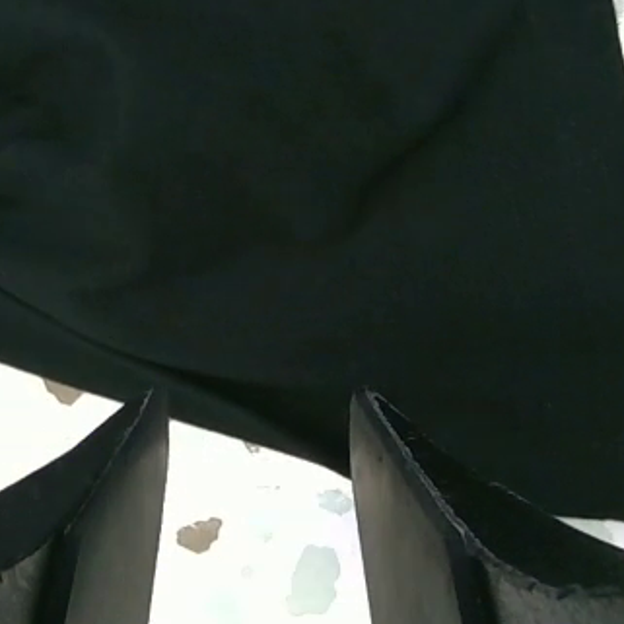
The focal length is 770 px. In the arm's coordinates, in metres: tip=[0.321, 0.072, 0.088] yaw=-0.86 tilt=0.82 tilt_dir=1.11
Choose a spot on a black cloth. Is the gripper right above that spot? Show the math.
Black cloth: pixel (245, 127)
Going straight down, the gripper lands at: (362, 347)
Gap right in the image: about -0.034 m
Gap up in the image: about 0.063 m
Image right, in the arm's axes = (cos(yaw), sin(yaw)) = (cos(-0.86), sin(-0.86)) = (0.652, -0.758)
Image up, in the arm's axes = (-sin(yaw), cos(yaw)) = (0.758, 0.652)
Move = gap right * image right + gap up * image up = -0.034 * (0.652, -0.758) + 0.063 * (0.758, 0.652) = (0.026, 0.067) m
Target = tip + move = (0.321, 0.072) + (0.026, 0.067) = (0.347, 0.139) m
Length of the move = sqrt(0.026^2 + 0.067^2) = 0.072 m
Lined up (within 0.02 m)? 0.072 >= 0.02, so no
